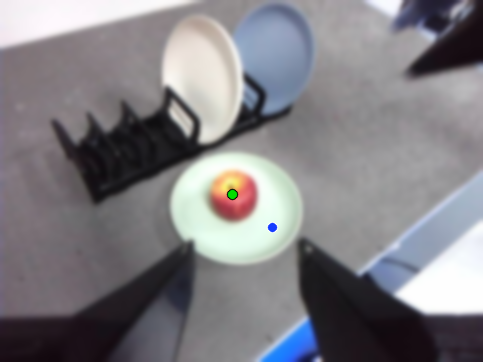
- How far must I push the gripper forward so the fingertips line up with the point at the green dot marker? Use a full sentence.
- The forward distance from the fingertips along the gripper's axis to the point at the green dot marker is 13.0 inches.
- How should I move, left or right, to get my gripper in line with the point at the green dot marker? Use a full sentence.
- The side of the gripper that the point at the green dot marker is on is the left.
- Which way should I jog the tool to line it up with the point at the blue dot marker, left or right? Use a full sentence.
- Horizontally, the point at the blue dot marker is offset from the gripper to the right.
